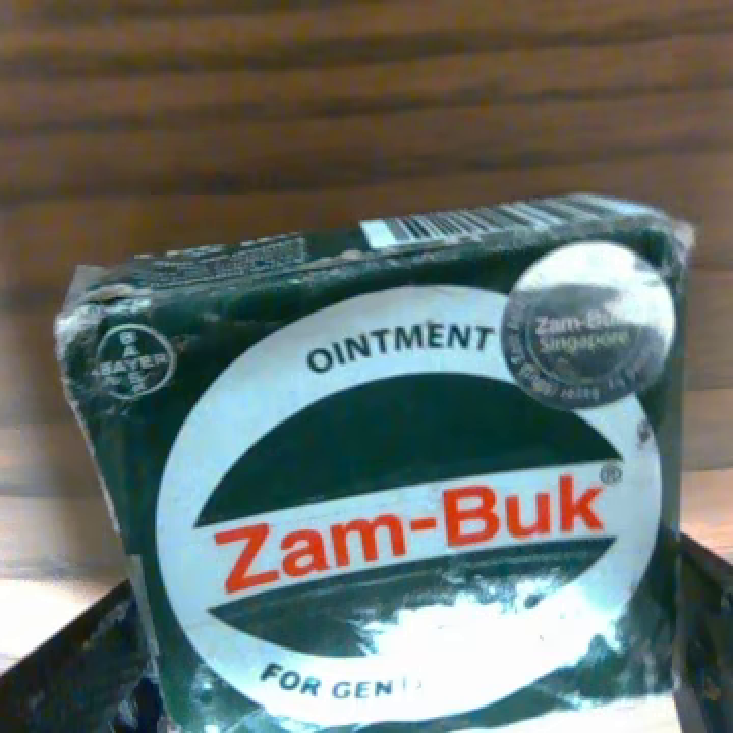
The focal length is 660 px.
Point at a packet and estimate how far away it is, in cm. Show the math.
Position in the image: (377, 396)
Endpoints: (99, 470), (679, 459)
Size in the image = √((679 - 99)² + (470 - 459)²) = 580 px
Real size ≈ 6.2 cm
Distance = focal length × real size / size in the image = 660 × 6.2 / 580 = 7.1 cm
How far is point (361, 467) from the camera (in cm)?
6.8
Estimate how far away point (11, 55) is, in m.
0.07
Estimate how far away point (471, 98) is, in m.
0.08
